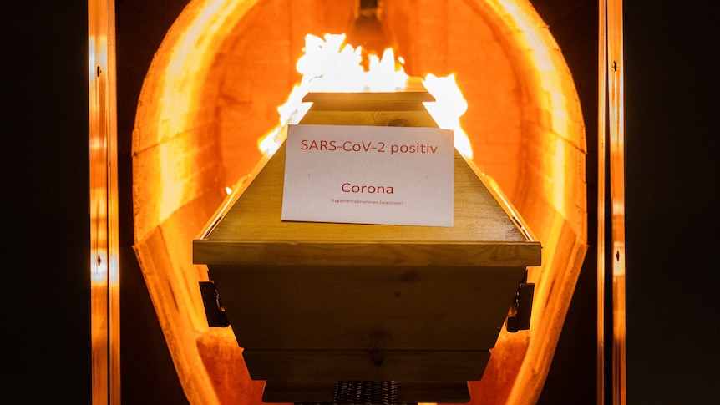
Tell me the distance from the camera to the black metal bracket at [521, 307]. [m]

1.53 m.

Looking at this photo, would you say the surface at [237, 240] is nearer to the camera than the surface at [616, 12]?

Yes.

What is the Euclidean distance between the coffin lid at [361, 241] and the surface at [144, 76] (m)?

0.78 m.

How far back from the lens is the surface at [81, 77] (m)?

1.70 m.

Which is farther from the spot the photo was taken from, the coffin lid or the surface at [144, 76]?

The surface at [144, 76].

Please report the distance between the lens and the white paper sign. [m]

1.51 m.

